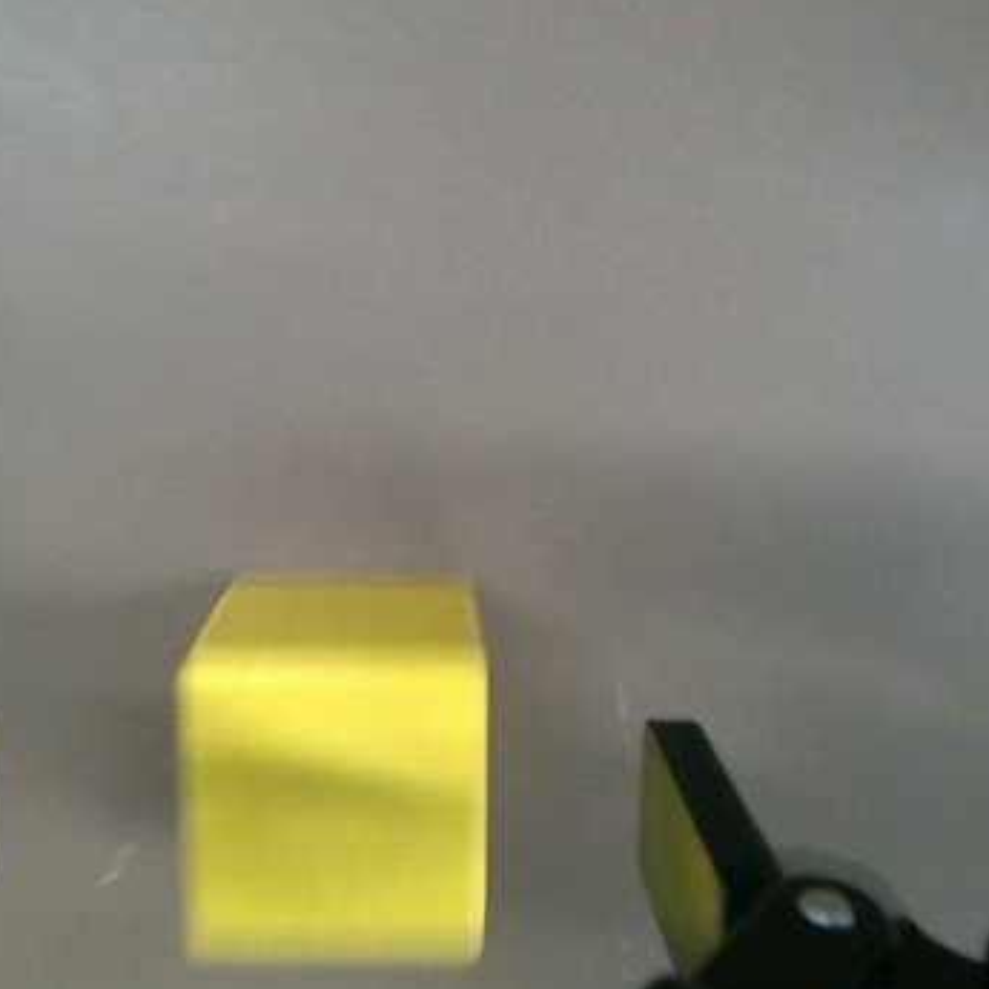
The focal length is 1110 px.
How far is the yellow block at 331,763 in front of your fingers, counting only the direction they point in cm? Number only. 1.5
